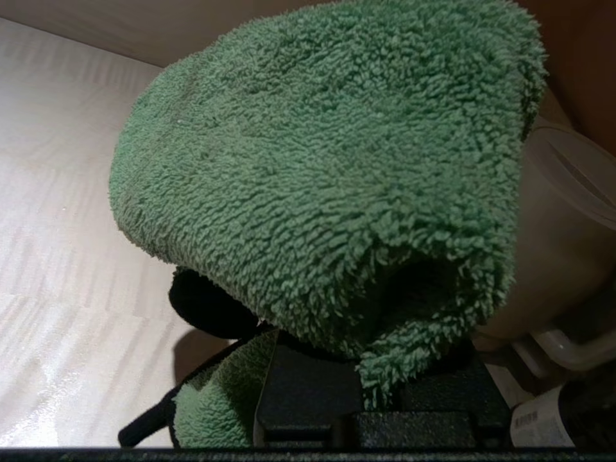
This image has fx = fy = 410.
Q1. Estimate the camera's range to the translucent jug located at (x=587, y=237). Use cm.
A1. It's about 26.5 cm away.

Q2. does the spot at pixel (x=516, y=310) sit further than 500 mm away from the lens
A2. no

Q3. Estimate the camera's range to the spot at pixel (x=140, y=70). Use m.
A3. Estimated at 0.489 m.

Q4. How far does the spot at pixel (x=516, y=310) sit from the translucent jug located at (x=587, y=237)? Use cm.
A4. 7.8 cm or so.

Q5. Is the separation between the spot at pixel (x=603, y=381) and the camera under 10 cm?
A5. no

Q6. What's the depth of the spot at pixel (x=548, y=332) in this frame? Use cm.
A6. It's roughly 34.1 cm from the lens.

